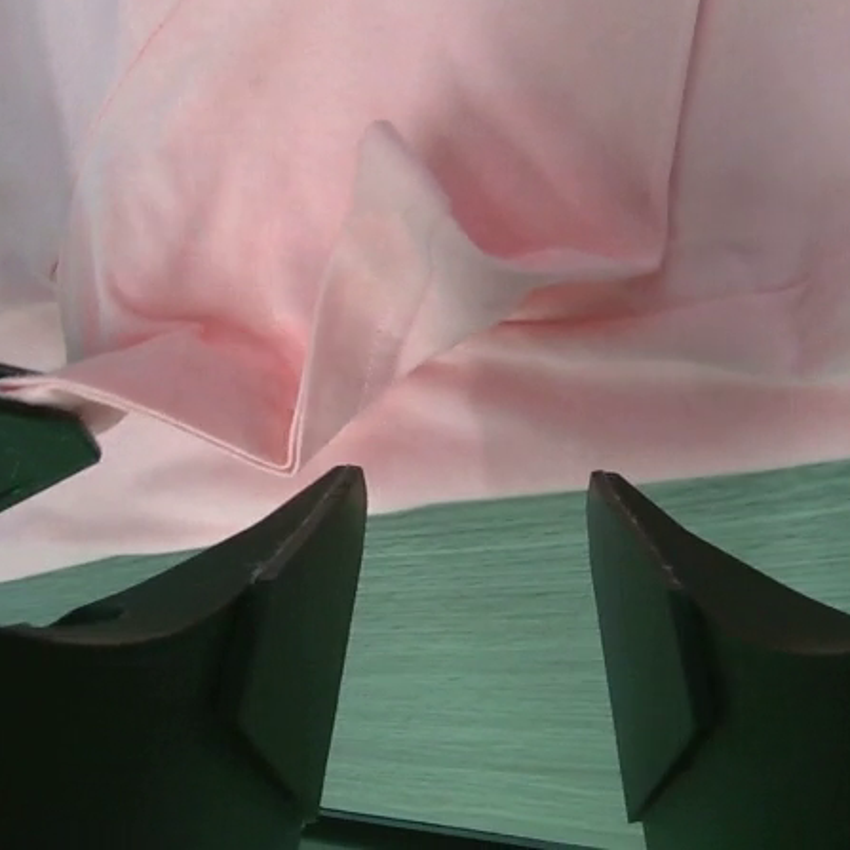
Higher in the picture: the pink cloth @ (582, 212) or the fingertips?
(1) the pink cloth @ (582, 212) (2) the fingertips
(1) the pink cloth @ (582, 212)
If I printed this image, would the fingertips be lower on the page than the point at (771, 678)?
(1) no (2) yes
(1) no
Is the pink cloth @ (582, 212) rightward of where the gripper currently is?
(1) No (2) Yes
(2) Yes
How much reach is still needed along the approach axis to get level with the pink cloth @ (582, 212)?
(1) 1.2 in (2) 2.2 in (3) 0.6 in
(2) 2.2 in
